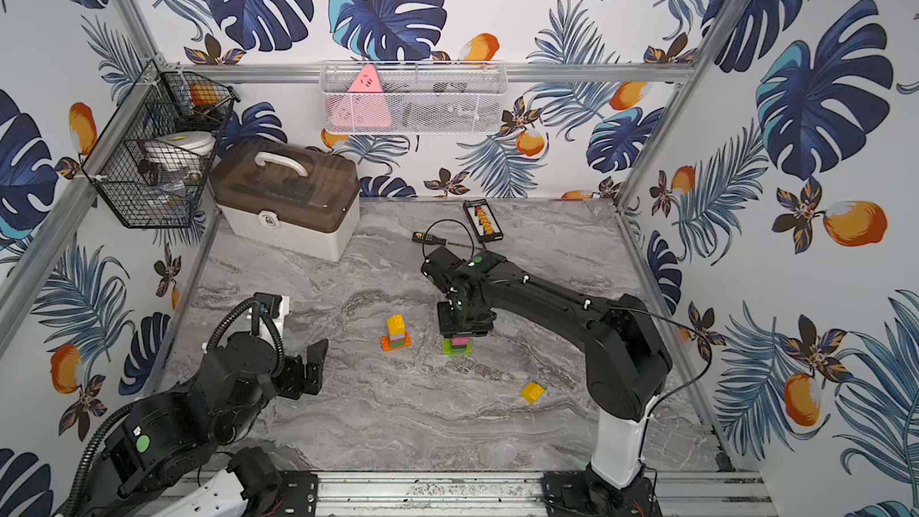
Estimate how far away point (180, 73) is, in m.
0.925
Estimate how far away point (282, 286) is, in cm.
105.2
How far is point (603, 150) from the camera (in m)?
1.134
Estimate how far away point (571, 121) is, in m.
1.059
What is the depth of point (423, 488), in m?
0.773
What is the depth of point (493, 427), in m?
0.842
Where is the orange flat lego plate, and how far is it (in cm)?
(401, 340), 91.6 cm
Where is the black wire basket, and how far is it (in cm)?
(148, 165), 95.2 cm
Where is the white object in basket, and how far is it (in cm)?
(183, 149), 81.1 cm
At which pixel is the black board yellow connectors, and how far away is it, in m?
(482, 218), 1.168 m
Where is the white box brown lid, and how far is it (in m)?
(293, 196), 0.999 m
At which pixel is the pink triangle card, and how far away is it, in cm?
(365, 105), 88.5 cm
